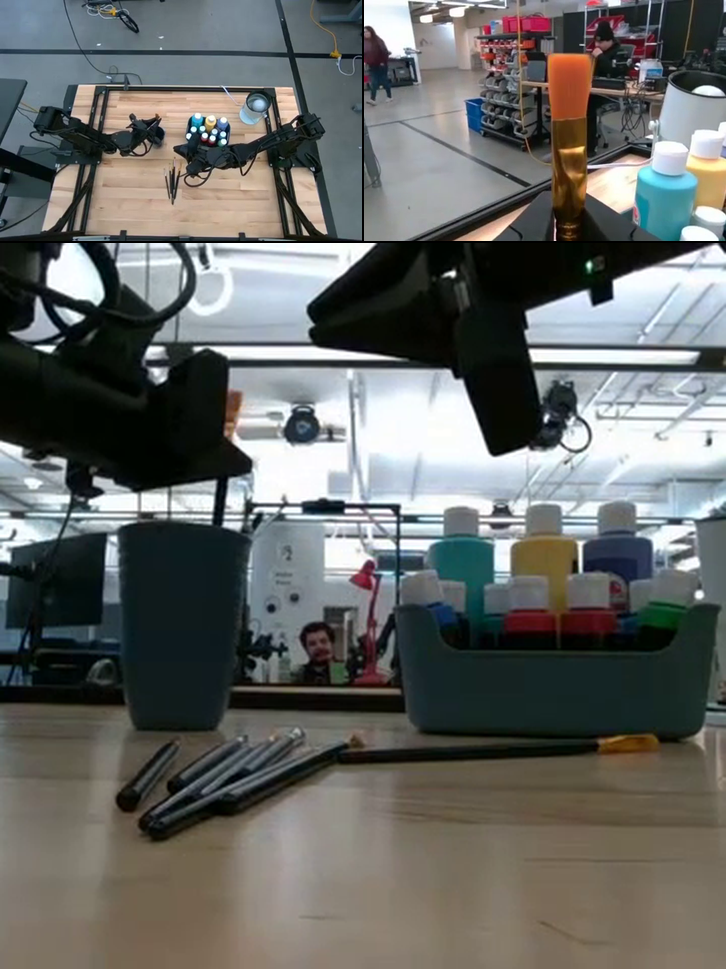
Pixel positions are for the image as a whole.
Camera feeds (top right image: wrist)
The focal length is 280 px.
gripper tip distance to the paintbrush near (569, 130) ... 1.4 inches.
